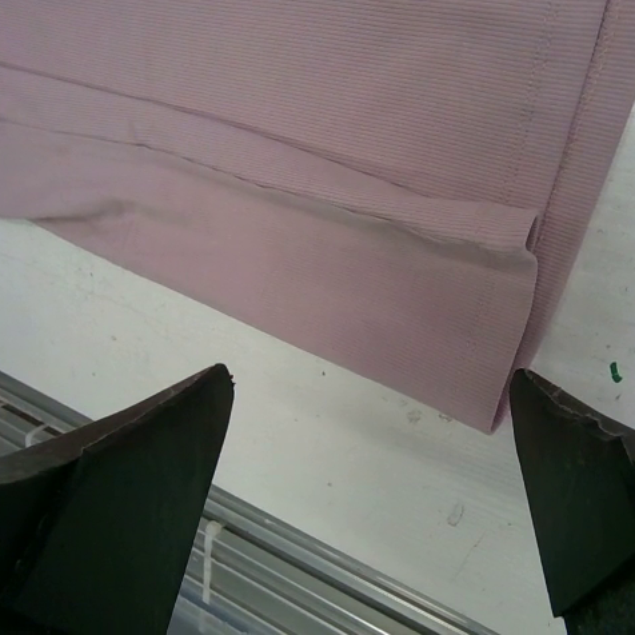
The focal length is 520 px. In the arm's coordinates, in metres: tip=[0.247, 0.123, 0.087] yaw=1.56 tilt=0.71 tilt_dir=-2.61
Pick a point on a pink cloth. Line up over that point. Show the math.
Pink cloth: pixel (344, 168)
Spot straight below the gripper: (449, 315)
Gap right in the picture ~ -0.047 m
Gap up in the picture ~ 0.057 m
Picture right, in the arm's axes = (cos(yaw), sin(yaw)) = (cos(1.56), sin(1.56)) = (0.011, 1.000)
Picture up, in the arm's axes = (-sin(yaw), cos(yaw)) = (-1.000, 0.011)
Move = gap right * picture right + gap up * picture up = -0.047 * (0.011, 1.000) + 0.057 * (-1.000, 0.011) = (-0.058, -0.046) m
Goal = tip + move = (0.247, 0.123) + (-0.058, -0.046) = (0.189, 0.077) m
Length of the move = sqrt((-0.058)**2 + (-0.046)**2) = 0.074 m
Lined up to begin with (within 0.02 m)? 0.074 >= 0.02, so no
